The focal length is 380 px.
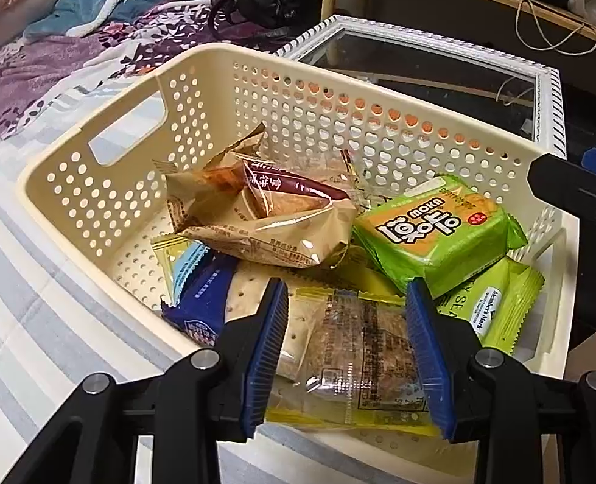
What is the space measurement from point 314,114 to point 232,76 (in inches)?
3.06

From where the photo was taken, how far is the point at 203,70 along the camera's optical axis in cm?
27.1

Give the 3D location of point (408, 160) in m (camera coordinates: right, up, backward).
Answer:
(0.074, 0.054, -0.238)

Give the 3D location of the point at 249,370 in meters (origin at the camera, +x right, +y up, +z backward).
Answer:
(-0.011, -0.029, -0.081)

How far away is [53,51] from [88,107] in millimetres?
569

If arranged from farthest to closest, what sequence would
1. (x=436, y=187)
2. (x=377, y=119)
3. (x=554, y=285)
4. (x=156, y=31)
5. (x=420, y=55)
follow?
1. (x=156, y=31)
2. (x=420, y=55)
3. (x=377, y=119)
4. (x=436, y=187)
5. (x=554, y=285)

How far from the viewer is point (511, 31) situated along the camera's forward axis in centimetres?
69.7

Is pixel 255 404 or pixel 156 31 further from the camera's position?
pixel 156 31

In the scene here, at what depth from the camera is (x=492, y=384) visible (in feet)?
0.223

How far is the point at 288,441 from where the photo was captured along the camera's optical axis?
0.193 meters

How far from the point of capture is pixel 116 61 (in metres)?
0.692

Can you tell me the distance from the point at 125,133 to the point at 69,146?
0.184 m

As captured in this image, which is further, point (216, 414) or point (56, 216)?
point (56, 216)

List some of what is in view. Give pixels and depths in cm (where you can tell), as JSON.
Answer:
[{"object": "blue pack", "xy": [202, 304], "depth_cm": 16.2}, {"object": "green pack", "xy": [436, 232], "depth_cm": 16.3}, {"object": "cream perforated basket", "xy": [286, 100], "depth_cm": 26.1}, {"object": "clear yellow-edged snack pack", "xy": [354, 355]}]

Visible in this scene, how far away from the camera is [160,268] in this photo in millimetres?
265

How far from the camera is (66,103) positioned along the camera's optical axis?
0.579m

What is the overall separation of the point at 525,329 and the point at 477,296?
3.5 cm

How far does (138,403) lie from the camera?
0.075 metres
